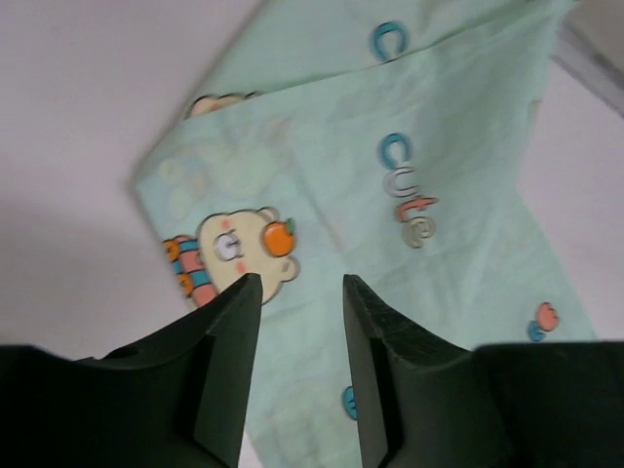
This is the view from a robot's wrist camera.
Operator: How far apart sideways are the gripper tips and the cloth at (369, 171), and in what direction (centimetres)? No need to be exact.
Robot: That's 5 centimetres to the right.
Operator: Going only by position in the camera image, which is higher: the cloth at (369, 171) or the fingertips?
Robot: The cloth at (369, 171) is higher in the camera image.
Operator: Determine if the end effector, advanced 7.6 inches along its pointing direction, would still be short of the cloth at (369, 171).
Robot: No
